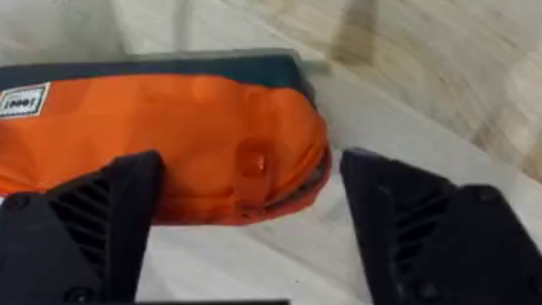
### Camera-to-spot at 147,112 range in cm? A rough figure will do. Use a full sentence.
Relative to the camera, the spot at 147,112 sits at a depth of 23 centimeters.

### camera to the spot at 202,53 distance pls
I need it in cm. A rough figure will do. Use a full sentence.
The camera's distance to the spot at 202,53 comes out to 28 centimeters.

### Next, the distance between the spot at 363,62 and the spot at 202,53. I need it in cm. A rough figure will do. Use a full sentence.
A straight line from the spot at 363,62 to the spot at 202,53 would be 9 centimeters long.

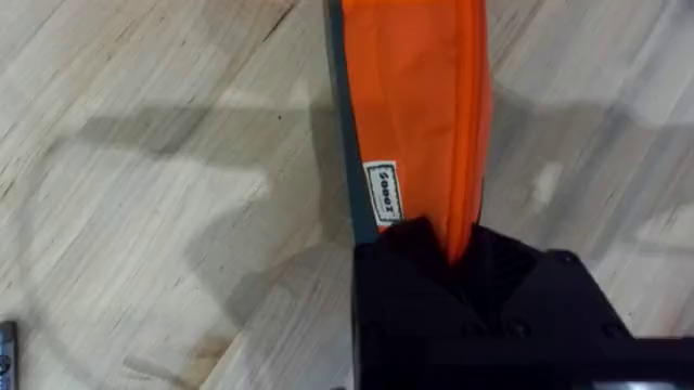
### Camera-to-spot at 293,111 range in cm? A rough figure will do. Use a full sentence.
Relative to the camera, the spot at 293,111 sits at a depth of 24 centimeters.

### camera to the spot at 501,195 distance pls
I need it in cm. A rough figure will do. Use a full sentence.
The camera's distance to the spot at 501,195 comes out to 28 centimeters.

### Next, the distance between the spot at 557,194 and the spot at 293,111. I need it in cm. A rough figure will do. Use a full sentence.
A straight line from the spot at 557,194 to the spot at 293,111 would be 21 centimeters long.

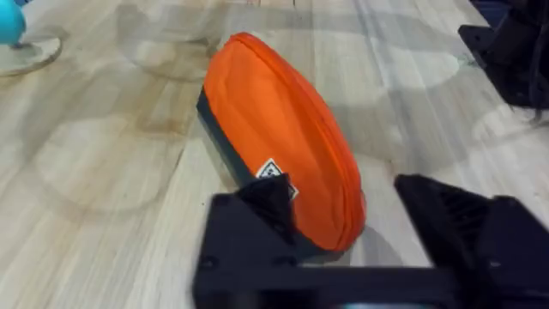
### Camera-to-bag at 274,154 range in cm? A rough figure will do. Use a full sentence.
Relative to the camera, the bag at 274,154 sits at a depth of 23 centimeters.

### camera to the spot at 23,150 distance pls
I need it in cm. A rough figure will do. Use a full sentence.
The camera's distance to the spot at 23,150 comes out to 30 centimeters.

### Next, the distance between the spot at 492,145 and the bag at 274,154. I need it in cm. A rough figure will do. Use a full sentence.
A straight line from the spot at 492,145 to the bag at 274,154 would be 27 centimeters long.

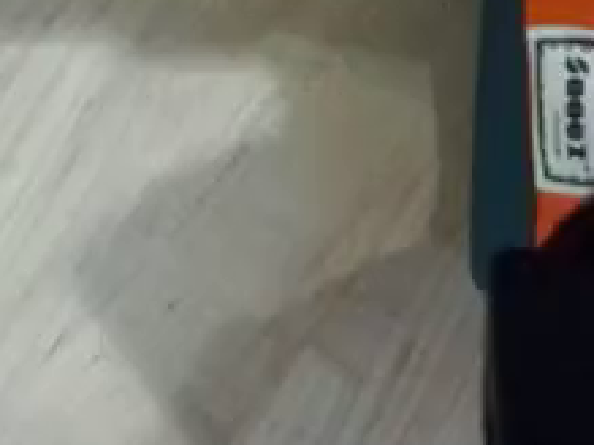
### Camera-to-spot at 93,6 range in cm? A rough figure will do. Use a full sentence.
Relative to the camera, the spot at 93,6 sits at a depth of 24 centimeters.

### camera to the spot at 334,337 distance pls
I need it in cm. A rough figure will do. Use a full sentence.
The camera's distance to the spot at 334,337 comes out to 25 centimeters.

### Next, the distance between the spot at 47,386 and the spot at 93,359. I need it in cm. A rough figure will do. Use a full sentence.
A straight line from the spot at 47,386 to the spot at 93,359 would be 1 centimeter long.

